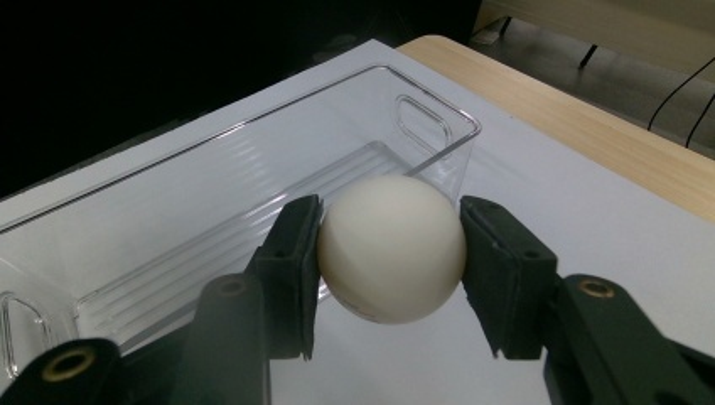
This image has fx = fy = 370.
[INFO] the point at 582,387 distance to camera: 6.1 cm.
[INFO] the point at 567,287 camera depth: 6.7 cm.
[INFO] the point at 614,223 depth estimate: 25.5 cm.
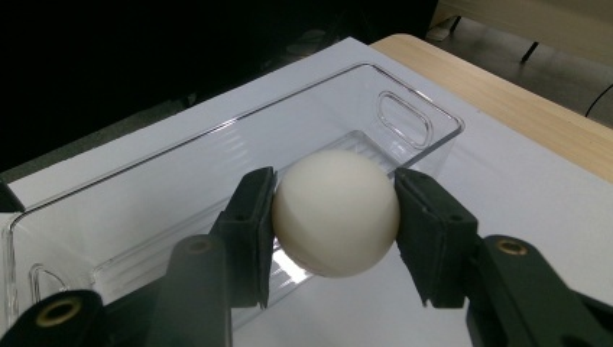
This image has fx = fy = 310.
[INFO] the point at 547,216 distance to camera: 23.5 cm.
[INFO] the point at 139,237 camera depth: 23.8 cm.
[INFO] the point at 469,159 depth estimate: 27.5 cm.
